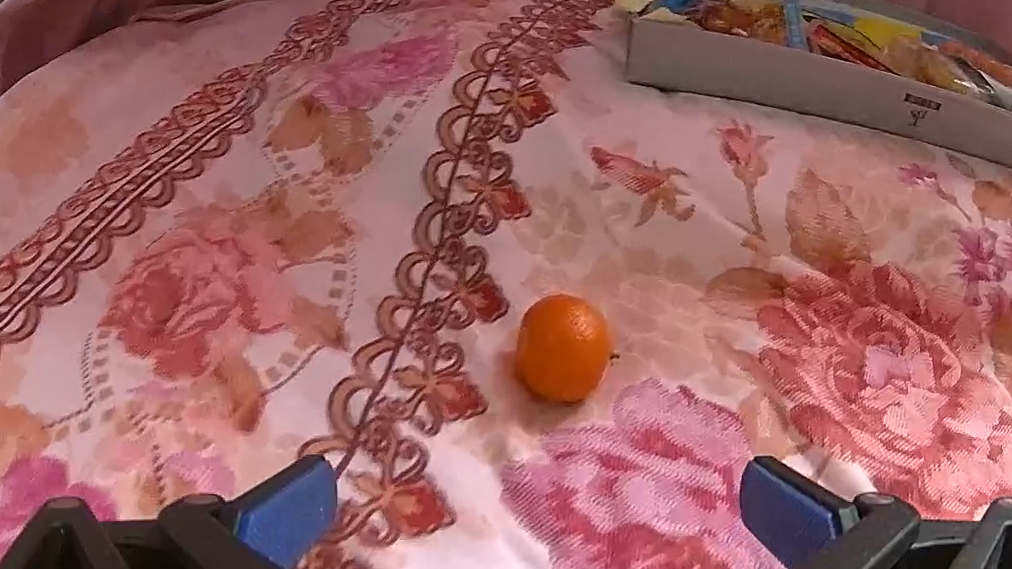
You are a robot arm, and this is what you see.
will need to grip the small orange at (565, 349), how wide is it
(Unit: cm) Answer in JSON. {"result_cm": 3.2}
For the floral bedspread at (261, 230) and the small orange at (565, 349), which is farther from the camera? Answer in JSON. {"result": "floral bedspread"}
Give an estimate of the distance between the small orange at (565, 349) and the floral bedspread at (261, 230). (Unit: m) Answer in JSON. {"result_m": 0.143}
